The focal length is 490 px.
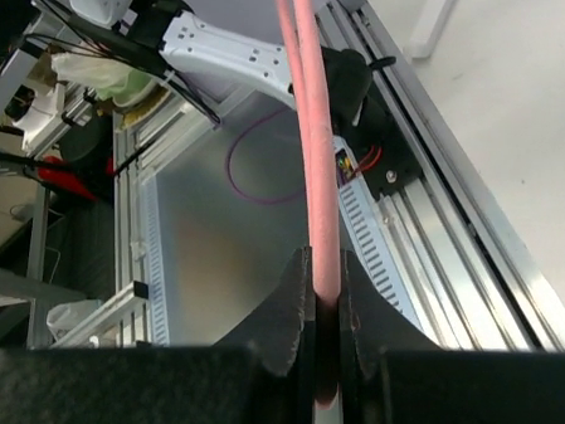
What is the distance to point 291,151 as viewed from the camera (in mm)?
743

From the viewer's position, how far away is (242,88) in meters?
0.89

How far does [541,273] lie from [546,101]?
0.632 feet

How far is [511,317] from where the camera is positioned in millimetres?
450

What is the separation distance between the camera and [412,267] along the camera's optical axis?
53.9 cm

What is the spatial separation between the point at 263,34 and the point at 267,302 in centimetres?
81.6

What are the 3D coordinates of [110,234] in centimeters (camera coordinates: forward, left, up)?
(261.3, 87.1, -11.3)

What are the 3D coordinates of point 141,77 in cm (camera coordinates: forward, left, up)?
(100.8, 28.0, 27.0)

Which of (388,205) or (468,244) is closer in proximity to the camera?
(468,244)

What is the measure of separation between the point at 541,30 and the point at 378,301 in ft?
1.87

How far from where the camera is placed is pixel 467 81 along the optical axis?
0.58 metres

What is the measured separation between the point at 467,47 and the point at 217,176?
446mm

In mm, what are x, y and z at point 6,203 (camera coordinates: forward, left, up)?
(3072, 1618, 55)

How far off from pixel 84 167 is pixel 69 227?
1.29 m

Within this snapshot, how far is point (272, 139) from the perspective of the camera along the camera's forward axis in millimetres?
785

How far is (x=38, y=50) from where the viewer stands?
748mm

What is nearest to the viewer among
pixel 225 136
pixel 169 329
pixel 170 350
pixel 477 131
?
pixel 170 350

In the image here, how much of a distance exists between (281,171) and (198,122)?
0.915 feet

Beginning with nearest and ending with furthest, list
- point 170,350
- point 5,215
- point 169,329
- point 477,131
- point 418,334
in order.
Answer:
1. point 170,350
2. point 418,334
3. point 477,131
4. point 169,329
5. point 5,215

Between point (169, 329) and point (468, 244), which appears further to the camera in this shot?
point (169, 329)

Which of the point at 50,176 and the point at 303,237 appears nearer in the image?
the point at 303,237

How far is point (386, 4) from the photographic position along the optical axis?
0.73 m

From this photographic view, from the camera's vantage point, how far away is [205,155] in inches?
34.97
